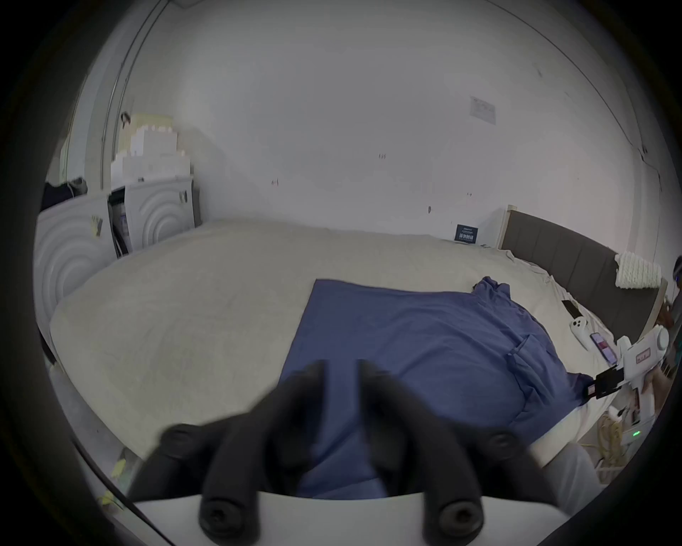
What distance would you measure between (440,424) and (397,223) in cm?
124.3

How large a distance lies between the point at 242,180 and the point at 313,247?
0.828 metres

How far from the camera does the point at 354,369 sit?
0.939 feet

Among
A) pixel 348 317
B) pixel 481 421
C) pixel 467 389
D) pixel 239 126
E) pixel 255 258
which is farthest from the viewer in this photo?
pixel 239 126

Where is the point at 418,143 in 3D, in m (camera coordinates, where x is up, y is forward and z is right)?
(0.776, 0.983, 0.458)

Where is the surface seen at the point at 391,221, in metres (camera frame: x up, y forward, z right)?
(0.324, 1.196, 0.311)

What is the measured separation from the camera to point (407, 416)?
0.193ft

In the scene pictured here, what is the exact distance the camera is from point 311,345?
1.072ft

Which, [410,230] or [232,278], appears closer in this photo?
[232,278]

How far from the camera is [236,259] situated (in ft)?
2.005

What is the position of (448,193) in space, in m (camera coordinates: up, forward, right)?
(0.503, 1.093, 0.672)

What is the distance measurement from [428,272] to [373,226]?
0.644 metres

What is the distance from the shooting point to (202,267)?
52.9 centimetres

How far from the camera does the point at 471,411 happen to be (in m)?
0.212

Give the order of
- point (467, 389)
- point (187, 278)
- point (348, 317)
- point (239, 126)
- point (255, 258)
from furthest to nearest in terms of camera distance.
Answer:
point (239, 126) > point (255, 258) > point (187, 278) > point (348, 317) > point (467, 389)

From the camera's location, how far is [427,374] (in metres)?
0.283

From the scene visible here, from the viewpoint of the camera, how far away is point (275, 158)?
107.0 centimetres

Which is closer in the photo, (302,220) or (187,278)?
(187,278)

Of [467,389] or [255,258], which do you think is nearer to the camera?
[467,389]

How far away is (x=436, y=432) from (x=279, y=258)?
653 millimetres

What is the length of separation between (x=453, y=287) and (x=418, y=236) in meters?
0.658

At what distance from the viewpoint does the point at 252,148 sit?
103.9cm

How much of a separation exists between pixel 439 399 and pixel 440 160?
125.8 cm
